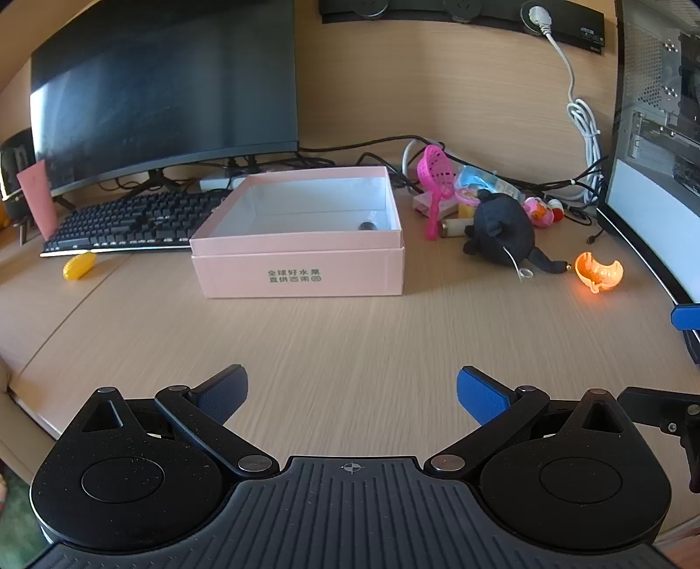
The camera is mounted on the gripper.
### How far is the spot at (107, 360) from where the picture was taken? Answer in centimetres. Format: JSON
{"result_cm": 25.4}

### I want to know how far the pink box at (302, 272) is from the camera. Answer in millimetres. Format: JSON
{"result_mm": 299}

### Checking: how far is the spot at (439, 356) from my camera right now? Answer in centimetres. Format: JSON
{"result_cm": 25.1}

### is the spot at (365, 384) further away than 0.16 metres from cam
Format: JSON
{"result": true}

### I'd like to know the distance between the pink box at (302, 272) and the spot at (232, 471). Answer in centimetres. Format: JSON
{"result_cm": 24.8}

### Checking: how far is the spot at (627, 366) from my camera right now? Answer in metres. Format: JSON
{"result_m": 0.214}

